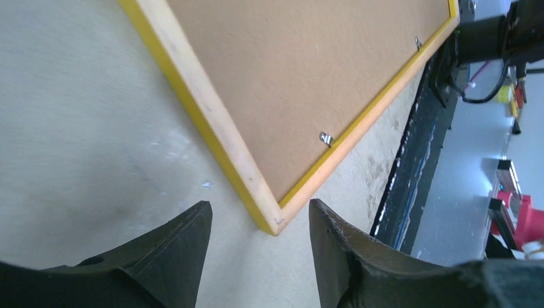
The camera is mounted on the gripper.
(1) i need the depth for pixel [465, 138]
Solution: It's about 0.531 m away.
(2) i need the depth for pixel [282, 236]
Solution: It's about 0.241 m away.
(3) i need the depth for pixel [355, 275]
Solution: It's about 0.067 m away.
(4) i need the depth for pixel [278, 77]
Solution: It's about 0.213 m away.
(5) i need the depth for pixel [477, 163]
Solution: It's about 0.607 m away.
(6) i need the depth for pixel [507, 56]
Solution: It's about 0.379 m away.
